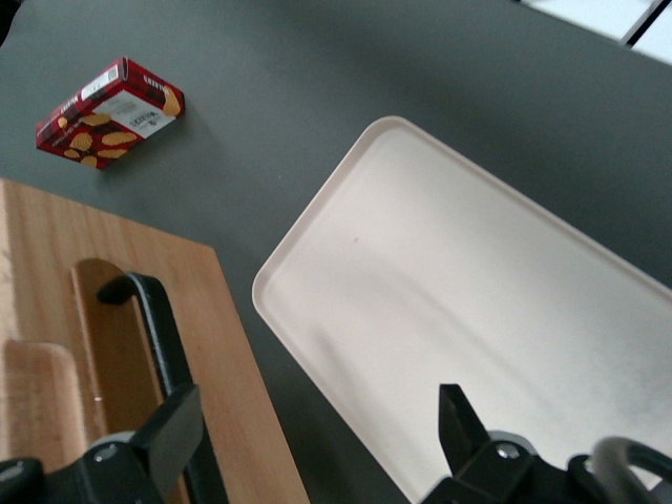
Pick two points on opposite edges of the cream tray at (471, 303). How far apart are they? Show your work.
True span ≈ 35.2 cm
Edge pixels: (288, 233), (604, 436)
Span in pixels = √((604 - 288)² + (436 - 233)²) = 376 px
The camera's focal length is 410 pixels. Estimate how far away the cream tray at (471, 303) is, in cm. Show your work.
Depth = focal length × true span / span in pixels = 410 × 35.2 / 376 = 38.4 cm
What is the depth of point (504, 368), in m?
0.348
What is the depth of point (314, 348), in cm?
43.5
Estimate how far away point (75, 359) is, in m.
0.160
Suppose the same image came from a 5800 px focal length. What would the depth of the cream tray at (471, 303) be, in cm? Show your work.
Depth = focal length × true span / span in pixels = 5800 × 35.2 / 376 = 543.0 cm
